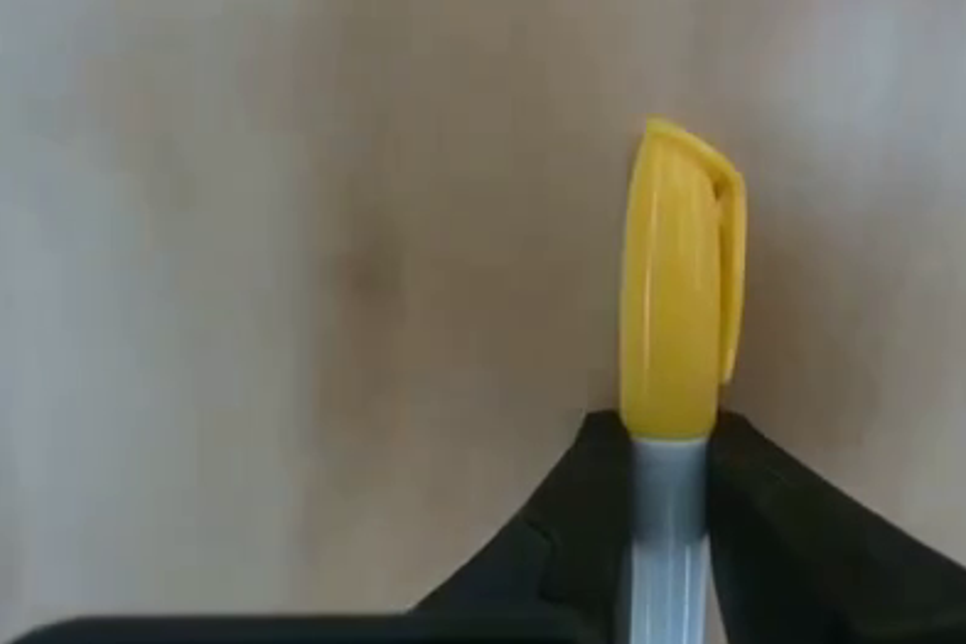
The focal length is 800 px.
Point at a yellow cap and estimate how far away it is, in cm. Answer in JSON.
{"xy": [682, 278], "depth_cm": 9.8}
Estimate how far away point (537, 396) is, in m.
0.111
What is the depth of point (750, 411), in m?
0.110
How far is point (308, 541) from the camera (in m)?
0.118
